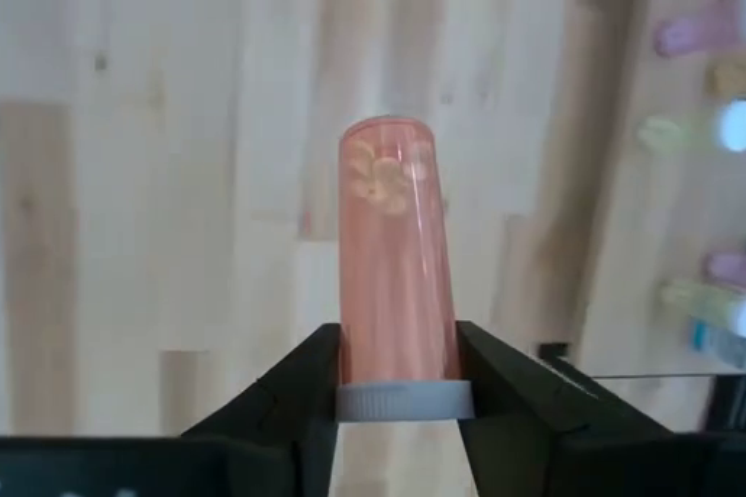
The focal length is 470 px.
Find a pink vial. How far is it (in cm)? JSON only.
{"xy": [403, 384], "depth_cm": 8.3}
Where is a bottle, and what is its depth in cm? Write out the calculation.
Location: (735, 310)
Edge pixels: (712, 324), (720, 287)
Span in the image = √((720 - 712)² + (324 - 287)²) = 38 px
Real span ≈ 2.6 cm
Depth = focal length · real span / span in the image = 470 · 2.6 / 38 = 32.2 cm
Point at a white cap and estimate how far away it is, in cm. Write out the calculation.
Location: (740, 116)
Edge pixels: (740, 100), (740, 151)
Span in the image = 151 - 100 = 51 px
Real span ≈ 3.5 cm
Depth = focal length · real span / span in the image = 470 · 3.5 / 51 = 32.3 cm
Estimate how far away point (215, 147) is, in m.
0.29
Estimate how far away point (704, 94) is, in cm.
31.8
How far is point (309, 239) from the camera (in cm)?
32.3
